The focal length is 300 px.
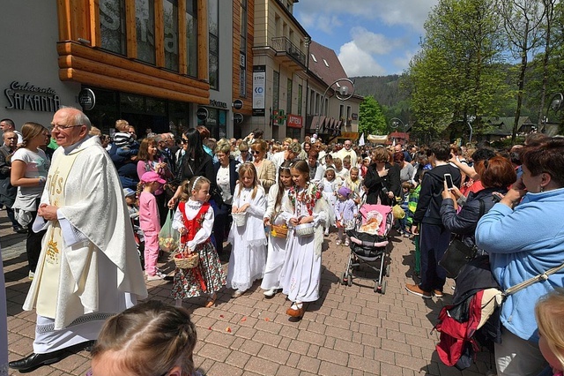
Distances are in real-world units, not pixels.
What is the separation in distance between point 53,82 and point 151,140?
619cm

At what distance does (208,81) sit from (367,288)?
46.9ft

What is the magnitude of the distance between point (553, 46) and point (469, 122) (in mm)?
7528

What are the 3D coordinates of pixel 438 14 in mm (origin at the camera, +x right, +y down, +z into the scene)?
(11598, -12869, 22184)

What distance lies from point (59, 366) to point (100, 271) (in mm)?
906

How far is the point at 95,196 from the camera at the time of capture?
8.66ft

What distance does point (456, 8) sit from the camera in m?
20.2

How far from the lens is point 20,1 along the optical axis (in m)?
7.74

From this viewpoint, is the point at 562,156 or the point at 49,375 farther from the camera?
the point at 49,375

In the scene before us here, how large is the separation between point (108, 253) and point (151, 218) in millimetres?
2039

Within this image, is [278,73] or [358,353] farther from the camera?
[278,73]

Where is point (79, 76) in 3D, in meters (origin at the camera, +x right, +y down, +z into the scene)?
(-6.11, -3.37, 9.06)

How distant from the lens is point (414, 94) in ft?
89.1

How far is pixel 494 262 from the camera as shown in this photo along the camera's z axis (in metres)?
2.15

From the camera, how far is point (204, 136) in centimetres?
546

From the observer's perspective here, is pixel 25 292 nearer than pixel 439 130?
Yes

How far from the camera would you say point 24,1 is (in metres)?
7.82

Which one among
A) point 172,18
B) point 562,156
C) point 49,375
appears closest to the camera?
point 562,156

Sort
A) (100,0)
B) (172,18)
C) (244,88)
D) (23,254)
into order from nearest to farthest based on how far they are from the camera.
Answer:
(23,254) < (100,0) < (172,18) < (244,88)

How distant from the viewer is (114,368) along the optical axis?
119 cm

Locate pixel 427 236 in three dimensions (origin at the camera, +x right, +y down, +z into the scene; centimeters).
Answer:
(201, 66, 422)

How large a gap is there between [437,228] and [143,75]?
38.2 ft

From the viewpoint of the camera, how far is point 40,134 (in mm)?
3807
